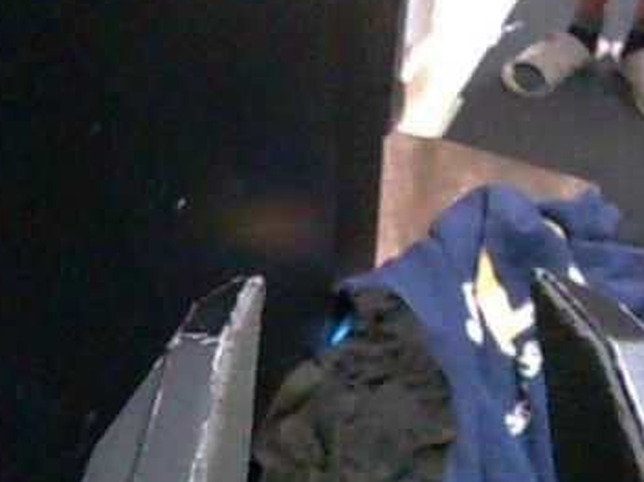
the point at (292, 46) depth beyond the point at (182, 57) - 6.8 centimeters
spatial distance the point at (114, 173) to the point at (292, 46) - 10.7 centimeters
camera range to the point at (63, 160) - 17.0 centimeters
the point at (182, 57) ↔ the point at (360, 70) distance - 17.6 centimeters
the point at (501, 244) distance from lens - 42.3 centimeters
